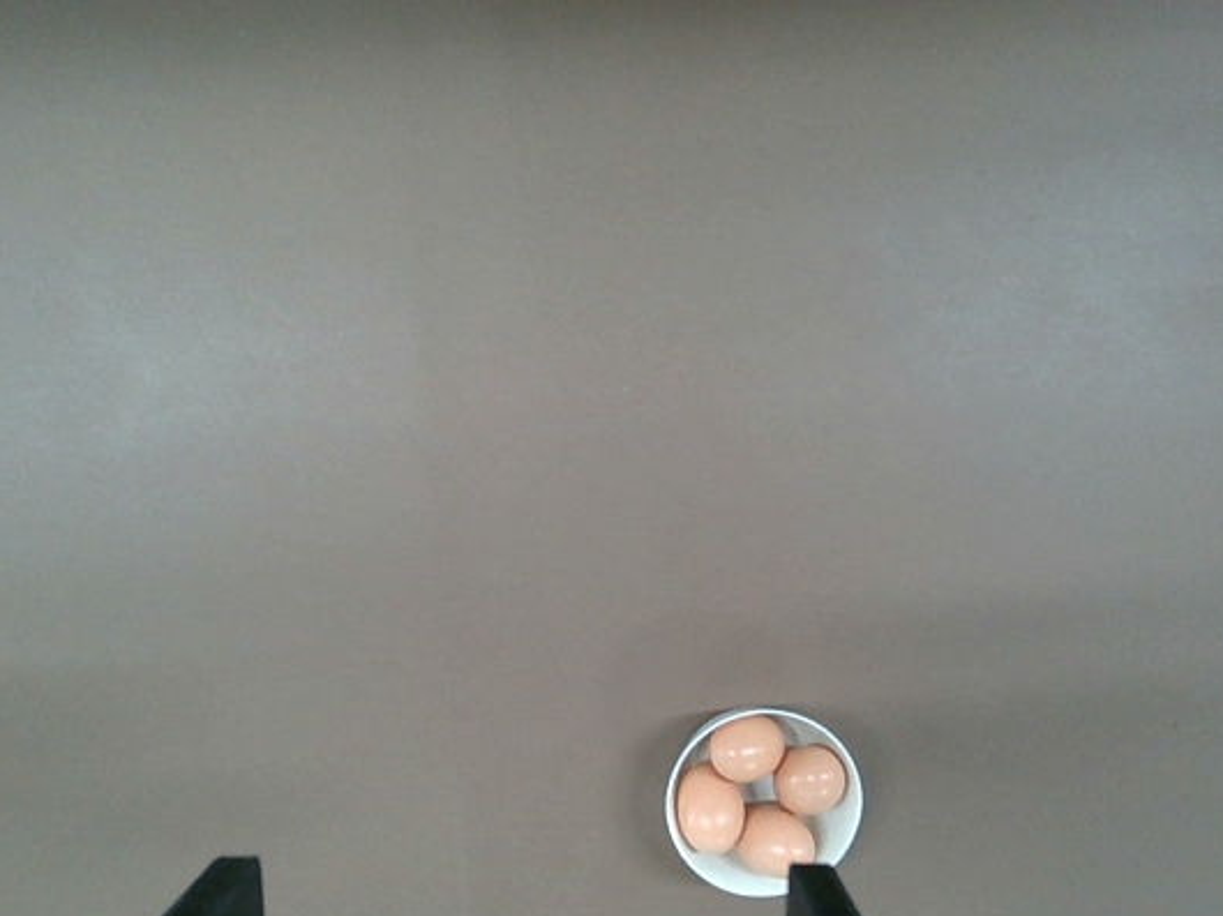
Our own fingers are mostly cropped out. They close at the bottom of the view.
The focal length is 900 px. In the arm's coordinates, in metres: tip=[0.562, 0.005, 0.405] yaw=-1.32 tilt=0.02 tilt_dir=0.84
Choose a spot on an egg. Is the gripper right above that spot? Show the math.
Egg: pixel (711, 806)
Spot straight below the gripper: (576, 589)
Gap right in the image ≈ 0.080 m
Gap up in the image ≈ -0.127 m
Image right, in the arm's axes = (cos(yaw), sin(yaw)) = (cos(-1.32), sin(-1.32)) = (0.248, -0.969)
Image up, in the arm's axes = (-sin(yaw), cos(yaw)) = (0.969, 0.248)
Move = gap right × image right + gap up × image up = 0.080 × (0.248, -0.969) + (-0.127) × (0.969, 0.248) = (-0.103, -0.109) m
New position = tip + move = (0.562, 0.005) + (-0.103, -0.109) = (0.459, -0.104) m
Length of the move = √((-0.103)² + (-0.109)²) = 0.150 m
Lined up (within 0.02 m)? 0.150 ≥ 0.02, so no
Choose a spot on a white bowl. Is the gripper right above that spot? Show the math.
White bowl: pixel (834, 829)
Spot straight below the gripper: (576, 589)
Gap right in the image ≈ 0.157 m
Gap up in the image ≈ -0.145 m
Image right, in the arm's axes = (cos(yaw), sin(yaw)) = (cos(-1.32), sin(-1.32)) = (0.248, -0.969)
Image up, in the arm's axes = (-sin(yaw), cos(yaw)) = (0.969, 0.248)
Move = gap right × image right + gap up × image up = 0.157 × (0.248, -0.969) + (-0.145) × (0.969, 0.248) = (-0.102, -0.188) m
New position = tip + move = (0.562, 0.005) + (-0.102, -0.188) = (0.460, -0.183) m
Length of the move = √((-0.102)² + (-0.188)²) = 0.214 m
Lined up (within 0.02 m)? 0.214 ≥ 0.02, so no
